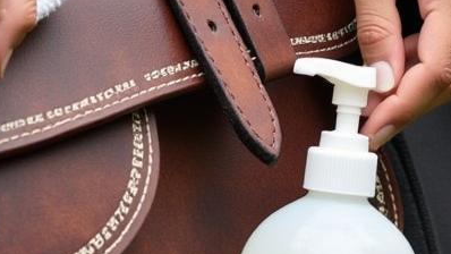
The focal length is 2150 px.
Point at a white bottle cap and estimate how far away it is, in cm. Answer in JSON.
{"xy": [345, 138], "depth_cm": 91.0}
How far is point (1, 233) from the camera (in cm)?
87.7
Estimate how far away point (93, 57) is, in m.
0.914
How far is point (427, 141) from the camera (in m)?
1.087
